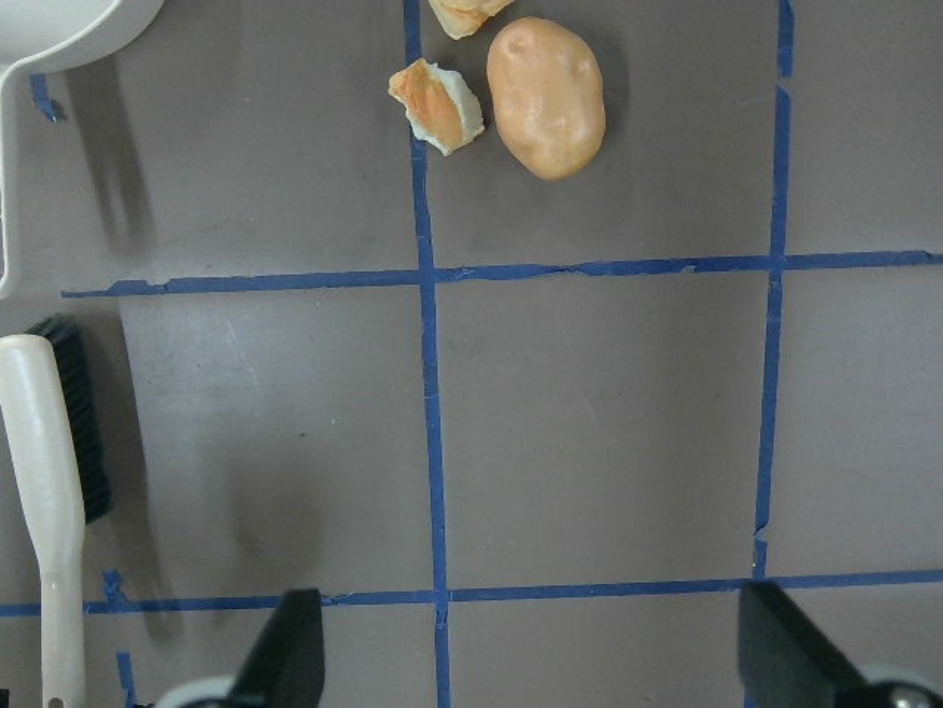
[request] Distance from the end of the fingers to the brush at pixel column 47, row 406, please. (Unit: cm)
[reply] 38.5 cm
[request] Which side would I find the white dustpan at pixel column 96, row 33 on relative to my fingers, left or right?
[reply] left
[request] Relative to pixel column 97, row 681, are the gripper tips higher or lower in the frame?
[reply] higher
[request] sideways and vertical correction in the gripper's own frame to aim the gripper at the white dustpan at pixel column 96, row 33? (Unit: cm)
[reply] left: 22.8 cm, up: 21.4 cm
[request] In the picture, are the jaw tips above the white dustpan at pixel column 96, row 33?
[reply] no
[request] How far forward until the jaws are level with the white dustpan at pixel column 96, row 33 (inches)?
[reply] 9.9 in
